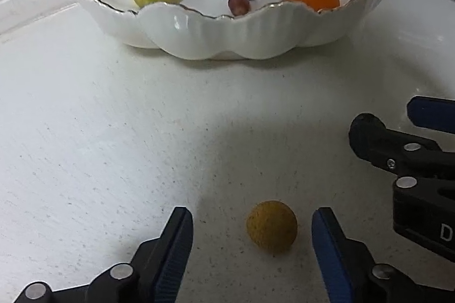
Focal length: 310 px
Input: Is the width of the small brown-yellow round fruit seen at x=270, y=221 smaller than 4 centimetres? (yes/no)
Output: Yes.
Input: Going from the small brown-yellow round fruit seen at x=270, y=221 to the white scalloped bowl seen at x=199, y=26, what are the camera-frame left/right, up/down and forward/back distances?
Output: 3.7 centimetres left; 9.6 centimetres up; 3.1 centimetres forward.
